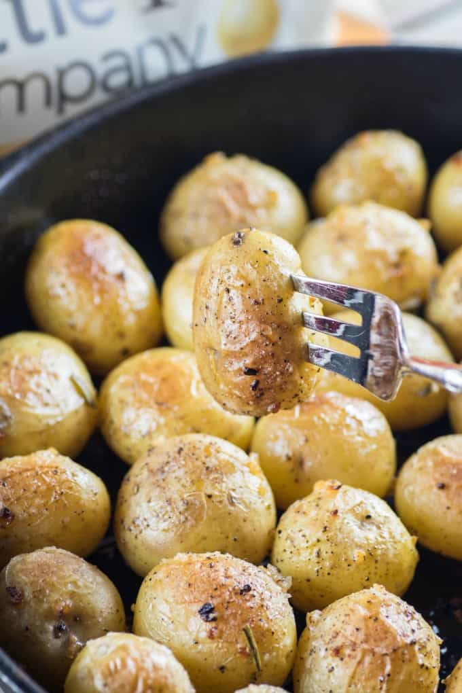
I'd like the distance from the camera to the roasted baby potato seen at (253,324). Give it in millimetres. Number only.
290
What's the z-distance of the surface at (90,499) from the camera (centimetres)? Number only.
32.2
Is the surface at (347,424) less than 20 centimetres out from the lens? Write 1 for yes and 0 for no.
0
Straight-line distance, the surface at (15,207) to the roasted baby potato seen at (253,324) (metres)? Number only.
0.125
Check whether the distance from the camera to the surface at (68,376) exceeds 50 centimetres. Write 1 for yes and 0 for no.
0
